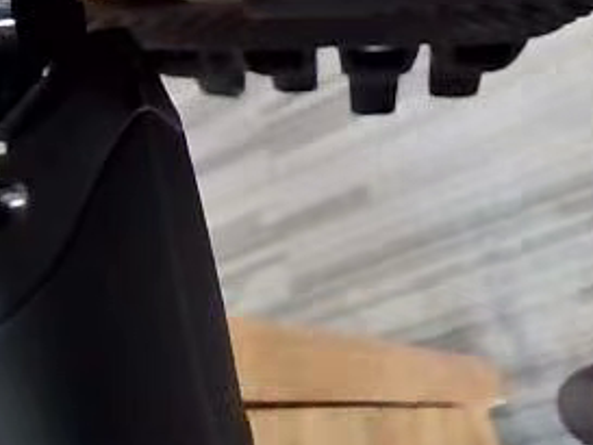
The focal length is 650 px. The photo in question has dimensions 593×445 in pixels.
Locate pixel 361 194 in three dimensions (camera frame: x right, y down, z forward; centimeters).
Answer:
(7.1, -3.2, 72.5)

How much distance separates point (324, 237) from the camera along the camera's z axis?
0.742 m

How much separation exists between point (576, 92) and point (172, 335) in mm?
648

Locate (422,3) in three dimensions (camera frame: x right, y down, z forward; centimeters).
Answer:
(1.3, -2.3, 6.6)

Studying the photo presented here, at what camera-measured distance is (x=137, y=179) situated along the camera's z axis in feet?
0.208

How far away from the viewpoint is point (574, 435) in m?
0.601

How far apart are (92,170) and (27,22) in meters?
0.014

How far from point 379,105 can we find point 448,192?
0.598 meters

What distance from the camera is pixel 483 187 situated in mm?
664

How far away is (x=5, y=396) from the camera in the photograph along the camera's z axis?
54 mm

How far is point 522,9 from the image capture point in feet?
0.223

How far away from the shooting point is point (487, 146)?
0.665 meters

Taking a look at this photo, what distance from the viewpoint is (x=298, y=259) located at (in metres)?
0.756

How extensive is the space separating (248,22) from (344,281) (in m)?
0.665

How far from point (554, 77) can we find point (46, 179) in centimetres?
66.8

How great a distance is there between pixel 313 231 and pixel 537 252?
23.4cm

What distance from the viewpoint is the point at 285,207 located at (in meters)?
0.773

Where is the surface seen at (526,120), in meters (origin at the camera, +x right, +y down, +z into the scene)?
(0.226, -0.101, 0.652)
